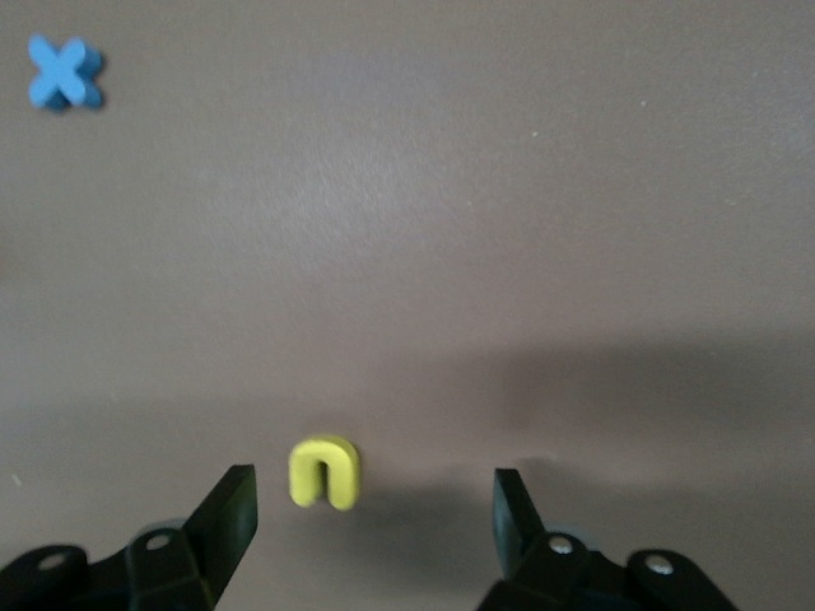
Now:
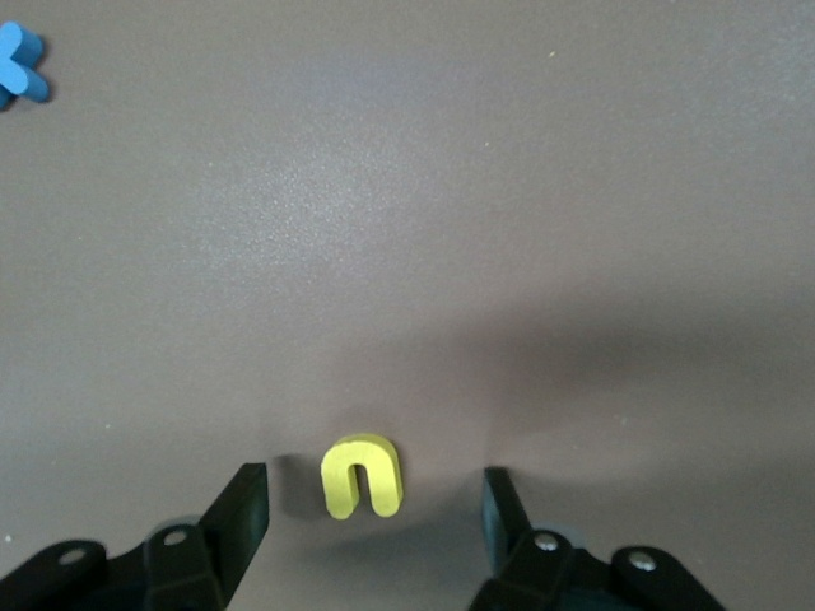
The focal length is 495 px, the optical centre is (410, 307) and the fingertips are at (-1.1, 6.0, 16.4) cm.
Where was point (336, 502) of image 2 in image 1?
[300, 491]
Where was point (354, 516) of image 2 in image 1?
[316, 505]
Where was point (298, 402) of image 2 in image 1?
[279, 400]
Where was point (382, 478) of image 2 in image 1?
[341, 476]
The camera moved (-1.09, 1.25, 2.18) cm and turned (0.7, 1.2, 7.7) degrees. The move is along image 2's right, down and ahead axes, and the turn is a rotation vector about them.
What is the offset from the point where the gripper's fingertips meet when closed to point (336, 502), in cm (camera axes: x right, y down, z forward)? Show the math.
In image 1: (300, 491)
Lens distortion: small
With the camera's turn undone = (300, 491) rotated by (-0.7, -1.2, -7.7) degrees = (315, 513)
Disparity in x = 315 − 336 = -21 px
Pixels from centre = 315 − 410 = -95 px
Depth = (focal length × move right − pixels from centre × move ahead) ÷ disparity = (495 × (-1.09) − (-95) × 2.18) ÷ (-21) = (-539.55 − (-207.1)) ÷ (-21) = -332.45 ÷ (-21) = 15.8 cm
Right of the camera = (x − centre x) × depth ÷ focal length = (336 − 410) × 15.8 ÷ 495 = -2.4 cm
Down from the camera = (y − centre y) × depth ÷ focal length = (502 − 307) × 15.8 ÷ 495 = 6.2 cm
Offset = (right, down, depth) − fingertips = (-2.4, 6.2, 15.8) − (-1.1, 6.0, 16.4) = (-1.3, 0.2, -0.6) cm
Would the fingertips close on that exact spot? yes
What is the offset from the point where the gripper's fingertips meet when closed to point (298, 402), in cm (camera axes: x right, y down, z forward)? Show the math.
In image 1: (279, 400)
Lens distortion: small
With the camera's turn undone = (279, 400) rotated by (-0.7, -1.2, -7.7) degrees = (282, 424)
Disparity in y = 424 − 402 = 22 px
Pixels from centre = 424 − 307 = 117 px
Depth = (focal length × move down − pixels from centre × move ahead) ÷ disparity = (495 × 1.25 − 117 × 2.18) ÷ 22 = (618.75 − 255.06) ÷ 22 = 363.69 ÷ 22 = 16.5 cm
Right of the camera = (x − centre x) × depth ÷ focal length = (298 − 410) × 16.5 ÷ 495 = -3.7 cm
Down from the camera = (y − centre y) × depth ÷ focal length = (402 − 307) × 16.5 ÷ 495 = 3.2 cm
Offset = (right, down, depth) − fingertips = (-3.7, 3.2, 16.5) − (-1.1, 6.0, 16.4) = (-2.6, -2.8, 0.1) cm
Would the fingertips close on that exact spot? no
